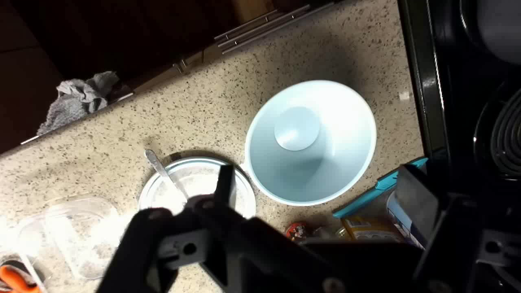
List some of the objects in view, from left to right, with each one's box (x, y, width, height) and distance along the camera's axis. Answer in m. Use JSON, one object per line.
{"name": "clear plastic container", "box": [16, 197, 108, 96], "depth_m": 0.489}
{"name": "gray cloth", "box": [37, 71, 82, 65], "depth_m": 0.489}
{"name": "metal spoon", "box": [144, 149, 44, 57], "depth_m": 0.440}
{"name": "light blue bowl", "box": [245, 81, 132, 125], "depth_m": 0.489}
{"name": "teal plastic utensil", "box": [333, 157, 95, 61], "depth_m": 0.545}
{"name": "black stove", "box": [399, 0, 122, 201], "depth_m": 0.458}

